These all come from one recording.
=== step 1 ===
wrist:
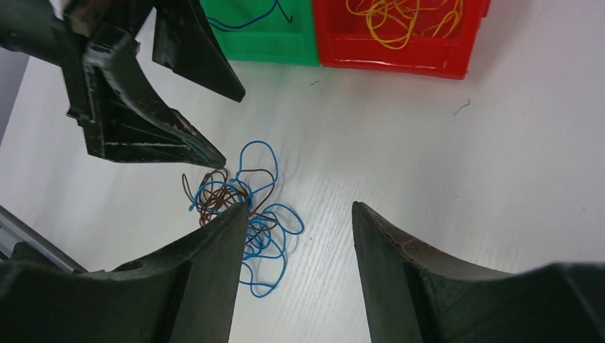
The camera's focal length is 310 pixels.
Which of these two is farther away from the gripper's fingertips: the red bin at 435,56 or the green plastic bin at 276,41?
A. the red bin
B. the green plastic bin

B

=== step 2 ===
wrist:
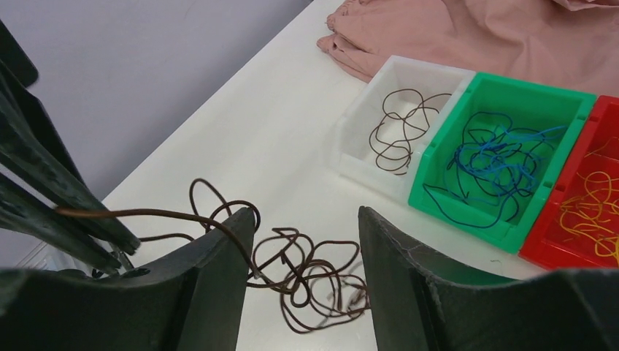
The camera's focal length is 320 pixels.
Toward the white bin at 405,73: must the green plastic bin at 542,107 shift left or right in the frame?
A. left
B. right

A

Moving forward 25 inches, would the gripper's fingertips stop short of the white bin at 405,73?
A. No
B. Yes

A

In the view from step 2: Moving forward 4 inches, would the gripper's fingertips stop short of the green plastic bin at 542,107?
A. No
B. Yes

B

